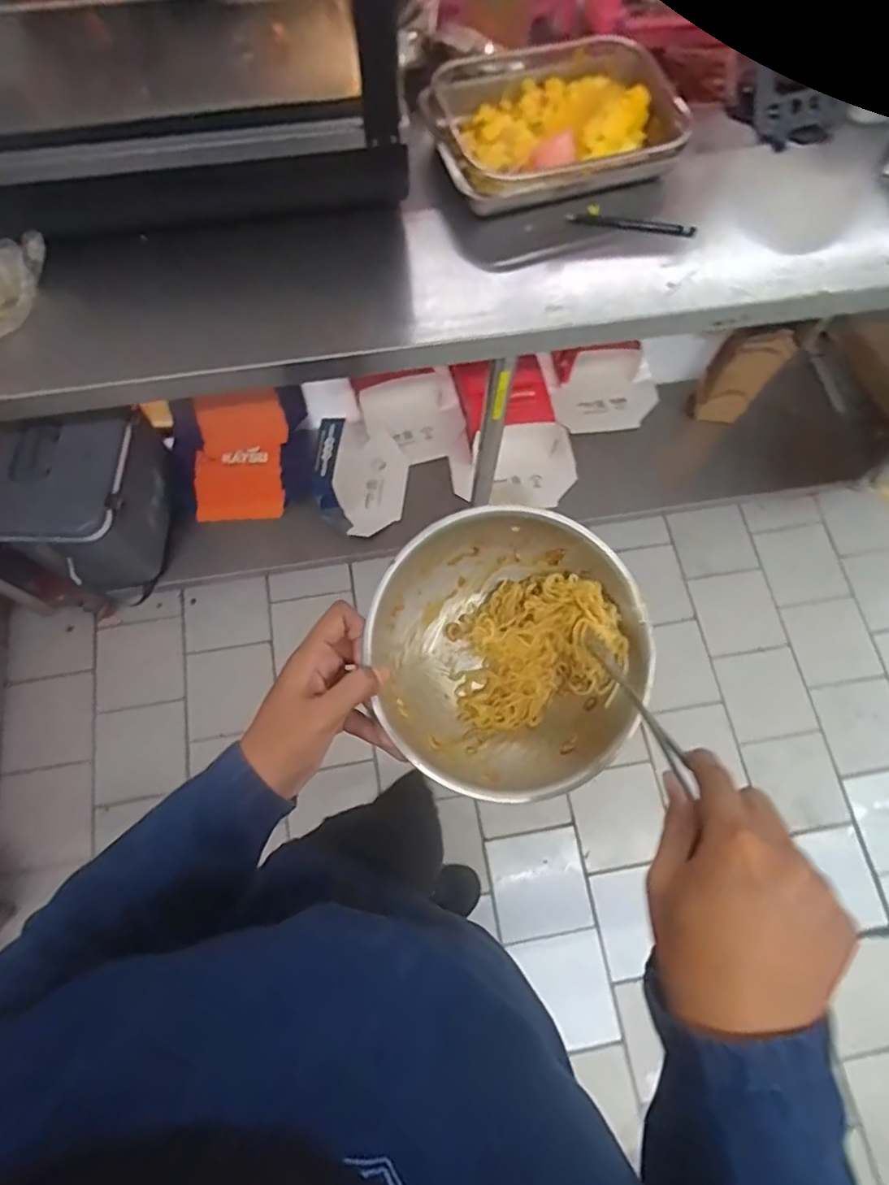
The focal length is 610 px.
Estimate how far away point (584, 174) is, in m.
0.75
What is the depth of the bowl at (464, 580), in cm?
43.8
